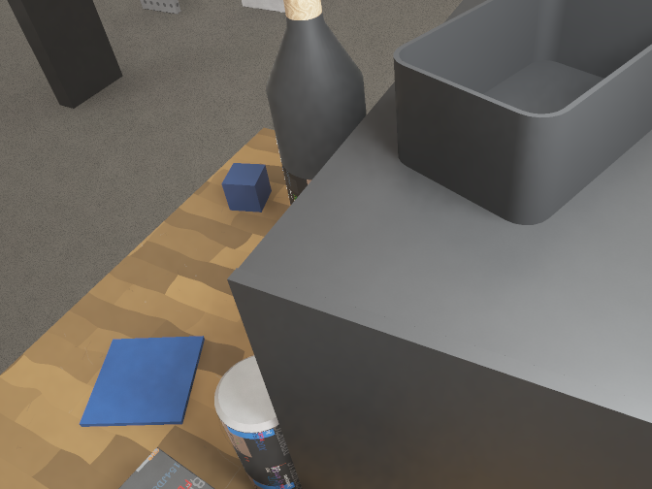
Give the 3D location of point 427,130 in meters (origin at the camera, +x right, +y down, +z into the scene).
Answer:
(0.055, -0.062, 0.317)

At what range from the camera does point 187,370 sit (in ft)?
1.96

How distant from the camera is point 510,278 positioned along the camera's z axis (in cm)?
27.6

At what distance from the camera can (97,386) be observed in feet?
1.97

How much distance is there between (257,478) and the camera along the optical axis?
1.551 ft

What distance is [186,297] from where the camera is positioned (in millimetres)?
678

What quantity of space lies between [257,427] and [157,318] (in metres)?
0.29

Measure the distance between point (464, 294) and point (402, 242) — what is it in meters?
0.05

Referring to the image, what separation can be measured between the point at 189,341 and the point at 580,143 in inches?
18.14

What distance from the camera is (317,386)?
33.3 centimetres

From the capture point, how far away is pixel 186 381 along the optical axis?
58.9 cm

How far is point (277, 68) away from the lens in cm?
50.5

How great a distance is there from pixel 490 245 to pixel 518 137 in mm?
57

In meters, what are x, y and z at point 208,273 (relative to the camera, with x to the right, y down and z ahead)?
(-0.138, 0.034, 0.702)

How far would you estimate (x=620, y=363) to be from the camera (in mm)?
236

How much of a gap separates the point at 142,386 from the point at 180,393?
0.04 metres

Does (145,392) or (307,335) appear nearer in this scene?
(307,335)

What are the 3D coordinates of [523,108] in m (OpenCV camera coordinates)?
(0.129, -0.089, 0.374)

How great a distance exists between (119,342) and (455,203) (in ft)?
1.47
